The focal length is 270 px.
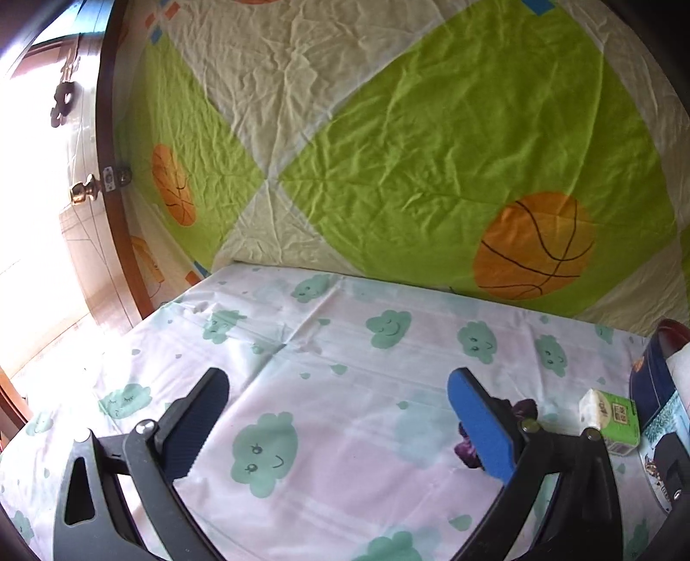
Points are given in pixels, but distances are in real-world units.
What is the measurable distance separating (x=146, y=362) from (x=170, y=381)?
51mm

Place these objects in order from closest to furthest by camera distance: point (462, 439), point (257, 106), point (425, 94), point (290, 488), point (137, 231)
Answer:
1. point (290, 488)
2. point (462, 439)
3. point (425, 94)
4. point (257, 106)
5. point (137, 231)

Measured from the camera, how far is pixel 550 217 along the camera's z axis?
19.1 cm

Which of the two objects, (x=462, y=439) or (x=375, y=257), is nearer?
(x=462, y=439)

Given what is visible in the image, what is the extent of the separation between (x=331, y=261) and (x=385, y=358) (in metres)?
0.160

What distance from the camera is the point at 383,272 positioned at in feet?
1.062

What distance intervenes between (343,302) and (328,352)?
0.291 feet

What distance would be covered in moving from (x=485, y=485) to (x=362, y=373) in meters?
0.137

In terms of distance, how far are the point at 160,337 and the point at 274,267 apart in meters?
0.204

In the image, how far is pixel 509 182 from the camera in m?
0.193

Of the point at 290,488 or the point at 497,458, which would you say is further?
the point at 290,488

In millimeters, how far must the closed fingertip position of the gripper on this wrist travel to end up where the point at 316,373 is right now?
93

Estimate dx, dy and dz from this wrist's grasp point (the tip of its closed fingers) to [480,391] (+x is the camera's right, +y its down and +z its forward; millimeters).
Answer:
(55, 2, -44)

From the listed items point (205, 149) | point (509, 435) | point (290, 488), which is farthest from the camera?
point (205, 149)

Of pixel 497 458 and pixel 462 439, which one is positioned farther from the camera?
pixel 462 439

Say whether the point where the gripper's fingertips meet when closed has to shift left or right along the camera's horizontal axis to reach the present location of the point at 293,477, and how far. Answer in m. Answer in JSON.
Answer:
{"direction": "left", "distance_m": 0.028}

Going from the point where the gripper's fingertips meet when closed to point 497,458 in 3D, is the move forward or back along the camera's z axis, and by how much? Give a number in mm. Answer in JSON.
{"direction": "back", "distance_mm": 69}

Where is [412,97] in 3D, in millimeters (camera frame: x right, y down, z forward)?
(70, -184, 188)

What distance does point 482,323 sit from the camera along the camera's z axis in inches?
10.57

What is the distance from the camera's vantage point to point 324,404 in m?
0.189

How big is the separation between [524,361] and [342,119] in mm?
305

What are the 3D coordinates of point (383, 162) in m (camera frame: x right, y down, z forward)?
(0.045, -0.132, 0.234)

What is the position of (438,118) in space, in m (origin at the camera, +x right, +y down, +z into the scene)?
(0.094, -0.163, 0.190)

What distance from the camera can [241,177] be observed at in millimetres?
310

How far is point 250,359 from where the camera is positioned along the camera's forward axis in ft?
0.760

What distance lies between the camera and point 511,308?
27.8 cm

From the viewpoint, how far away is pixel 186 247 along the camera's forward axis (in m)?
0.478
